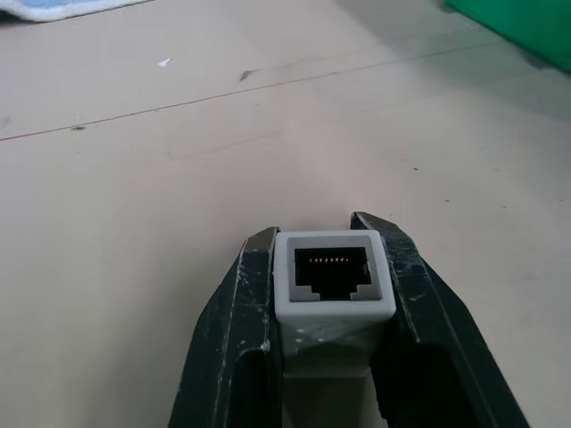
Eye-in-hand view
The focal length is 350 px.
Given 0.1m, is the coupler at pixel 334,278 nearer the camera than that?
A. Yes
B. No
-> A.
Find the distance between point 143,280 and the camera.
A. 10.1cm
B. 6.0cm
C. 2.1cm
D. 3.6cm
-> A.
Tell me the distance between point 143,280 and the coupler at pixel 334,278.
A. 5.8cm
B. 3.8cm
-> A.
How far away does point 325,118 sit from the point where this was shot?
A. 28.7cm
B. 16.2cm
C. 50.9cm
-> B.
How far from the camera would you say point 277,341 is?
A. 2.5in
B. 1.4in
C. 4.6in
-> A.
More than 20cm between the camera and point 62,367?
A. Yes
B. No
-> B.
